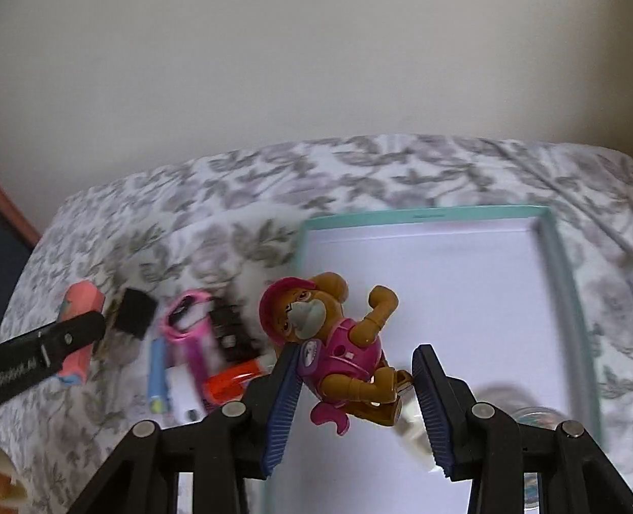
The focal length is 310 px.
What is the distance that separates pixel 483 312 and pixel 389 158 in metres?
0.211

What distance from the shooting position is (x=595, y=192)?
0.240 m

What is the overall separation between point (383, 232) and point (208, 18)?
0.361 m

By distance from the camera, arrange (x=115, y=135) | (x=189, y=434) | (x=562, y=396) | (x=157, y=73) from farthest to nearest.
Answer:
(x=115, y=135)
(x=157, y=73)
(x=562, y=396)
(x=189, y=434)

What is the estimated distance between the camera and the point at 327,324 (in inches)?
4.49

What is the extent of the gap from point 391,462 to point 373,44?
41.2cm

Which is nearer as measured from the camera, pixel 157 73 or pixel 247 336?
pixel 247 336

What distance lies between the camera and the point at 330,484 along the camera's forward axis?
17.6 centimetres

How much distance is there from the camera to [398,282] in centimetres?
25.2

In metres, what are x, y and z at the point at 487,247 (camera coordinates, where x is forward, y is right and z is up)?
(0.244, 0.148, 0.009)

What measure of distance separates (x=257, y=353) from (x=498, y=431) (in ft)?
0.707

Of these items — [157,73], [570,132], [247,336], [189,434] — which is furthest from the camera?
[157,73]

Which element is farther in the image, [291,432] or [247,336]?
[247,336]

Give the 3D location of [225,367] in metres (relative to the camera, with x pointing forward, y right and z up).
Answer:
(0.256, -0.082, -0.096)

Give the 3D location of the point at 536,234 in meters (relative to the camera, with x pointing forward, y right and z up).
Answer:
(0.235, 0.200, 0.022)

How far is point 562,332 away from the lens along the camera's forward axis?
0.182 metres

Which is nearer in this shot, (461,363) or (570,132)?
(461,363)

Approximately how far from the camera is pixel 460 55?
28.1 centimetres

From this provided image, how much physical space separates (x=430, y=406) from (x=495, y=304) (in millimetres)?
170

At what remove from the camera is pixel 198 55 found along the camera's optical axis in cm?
35.4

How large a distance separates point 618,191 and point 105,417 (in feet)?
2.108

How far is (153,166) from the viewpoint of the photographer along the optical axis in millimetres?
552

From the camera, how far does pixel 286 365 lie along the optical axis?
0.323 ft
